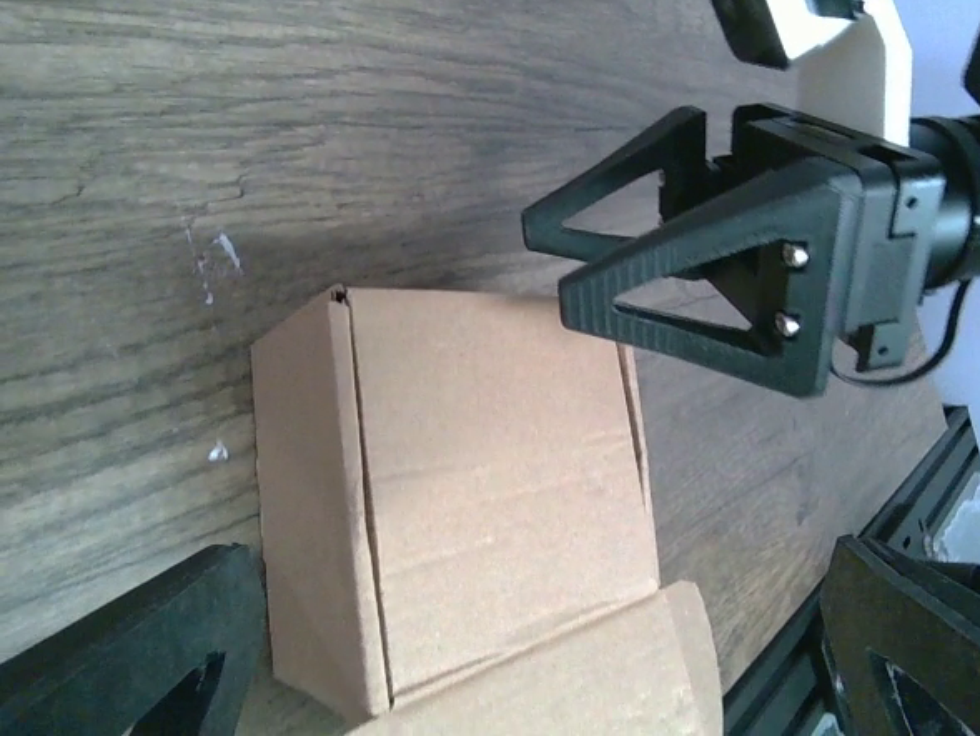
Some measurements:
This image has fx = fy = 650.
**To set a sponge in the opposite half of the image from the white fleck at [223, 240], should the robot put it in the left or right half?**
right

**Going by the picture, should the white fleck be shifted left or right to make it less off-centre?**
right

